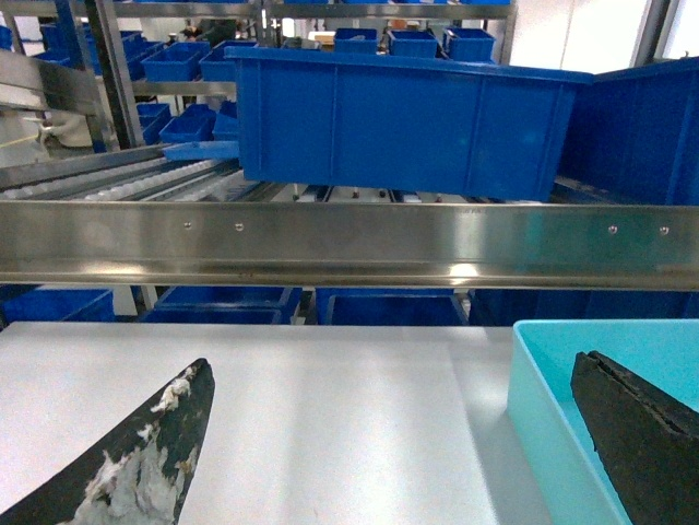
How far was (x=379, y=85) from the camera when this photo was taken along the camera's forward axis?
0.575m

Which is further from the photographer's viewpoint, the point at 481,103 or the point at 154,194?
the point at 154,194

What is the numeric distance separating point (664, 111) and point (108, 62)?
124.5 cm

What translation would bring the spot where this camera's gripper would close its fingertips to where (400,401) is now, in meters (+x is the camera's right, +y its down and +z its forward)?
(0.034, 0.115, 0.361)

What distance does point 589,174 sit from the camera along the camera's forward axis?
0.688 meters

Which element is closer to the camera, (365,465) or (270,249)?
(365,465)

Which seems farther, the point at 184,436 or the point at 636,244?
the point at 636,244

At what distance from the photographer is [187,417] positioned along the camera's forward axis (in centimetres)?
8.3

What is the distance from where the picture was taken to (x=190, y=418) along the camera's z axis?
85 mm

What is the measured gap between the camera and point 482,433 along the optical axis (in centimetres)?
42.3

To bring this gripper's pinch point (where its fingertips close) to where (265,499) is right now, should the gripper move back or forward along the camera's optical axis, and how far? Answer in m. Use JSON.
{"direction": "forward", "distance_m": 0.262}

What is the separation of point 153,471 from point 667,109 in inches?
24.49

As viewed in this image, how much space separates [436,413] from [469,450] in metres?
0.051

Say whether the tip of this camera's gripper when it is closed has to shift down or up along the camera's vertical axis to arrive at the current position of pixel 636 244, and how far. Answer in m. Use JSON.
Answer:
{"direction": "up", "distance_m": 0.051}

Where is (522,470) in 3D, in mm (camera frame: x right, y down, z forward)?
(143, 177, 386)

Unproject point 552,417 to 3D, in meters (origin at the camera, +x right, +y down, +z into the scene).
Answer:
(0.144, 0.111, 0.330)

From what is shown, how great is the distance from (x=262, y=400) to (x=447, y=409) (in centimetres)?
19.2

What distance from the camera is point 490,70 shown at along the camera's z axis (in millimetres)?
550

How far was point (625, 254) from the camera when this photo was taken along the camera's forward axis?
1.629ft

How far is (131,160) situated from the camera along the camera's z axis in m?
1.155

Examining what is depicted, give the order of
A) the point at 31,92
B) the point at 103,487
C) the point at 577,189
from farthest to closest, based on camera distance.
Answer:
the point at 31,92, the point at 577,189, the point at 103,487

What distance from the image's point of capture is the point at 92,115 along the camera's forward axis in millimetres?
1224

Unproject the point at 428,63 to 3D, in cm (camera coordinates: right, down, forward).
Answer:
(8.6, -25.8, 55.3)

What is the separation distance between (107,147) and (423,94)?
3.617ft

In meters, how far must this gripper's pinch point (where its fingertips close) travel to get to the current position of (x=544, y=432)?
0.304

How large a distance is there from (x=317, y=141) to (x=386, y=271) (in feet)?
0.720

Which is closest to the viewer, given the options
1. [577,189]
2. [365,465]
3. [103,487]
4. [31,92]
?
[103,487]
